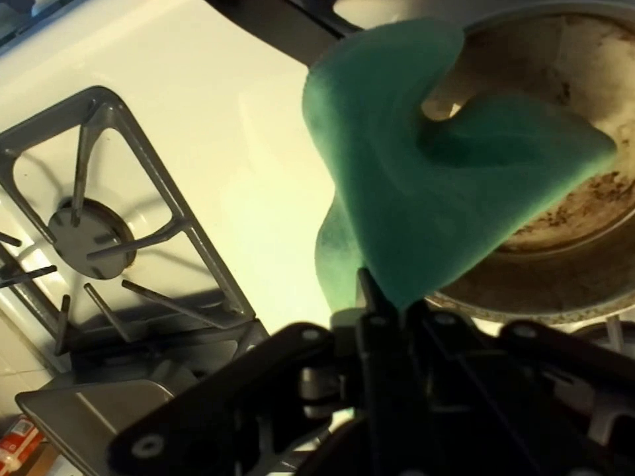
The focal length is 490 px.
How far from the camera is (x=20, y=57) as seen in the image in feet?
1.174

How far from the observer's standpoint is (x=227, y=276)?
0.435m

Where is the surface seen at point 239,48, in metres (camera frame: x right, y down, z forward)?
(-0.051, -0.123, 0.314)

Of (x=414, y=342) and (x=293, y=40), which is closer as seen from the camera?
(x=414, y=342)

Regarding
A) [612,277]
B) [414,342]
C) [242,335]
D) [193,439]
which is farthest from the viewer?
[242,335]

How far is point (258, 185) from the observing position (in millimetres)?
373

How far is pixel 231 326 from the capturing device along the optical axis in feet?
1.467

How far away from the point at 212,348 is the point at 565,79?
1.244 ft

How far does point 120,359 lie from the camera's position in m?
0.497

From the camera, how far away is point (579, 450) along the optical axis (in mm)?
75

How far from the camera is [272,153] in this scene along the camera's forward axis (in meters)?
0.354

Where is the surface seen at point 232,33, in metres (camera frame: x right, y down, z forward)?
(-0.054, -0.131, 0.309)

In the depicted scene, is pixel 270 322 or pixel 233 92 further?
pixel 270 322

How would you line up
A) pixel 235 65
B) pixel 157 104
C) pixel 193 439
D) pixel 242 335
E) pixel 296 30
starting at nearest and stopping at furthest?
1. pixel 193 439
2. pixel 296 30
3. pixel 235 65
4. pixel 157 104
5. pixel 242 335

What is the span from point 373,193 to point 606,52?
0.543ft

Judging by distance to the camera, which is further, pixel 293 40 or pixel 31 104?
pixel 31 104

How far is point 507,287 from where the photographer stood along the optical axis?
28.6 cm

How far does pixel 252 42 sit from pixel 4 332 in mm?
487

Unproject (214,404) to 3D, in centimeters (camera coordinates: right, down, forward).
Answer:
(-2.0, 3.3, 9.4)

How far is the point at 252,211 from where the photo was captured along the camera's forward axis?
39.0 centimetres

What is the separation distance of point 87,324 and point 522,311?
0.451m

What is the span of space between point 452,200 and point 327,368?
6.4 cm

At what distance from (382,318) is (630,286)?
0.182m
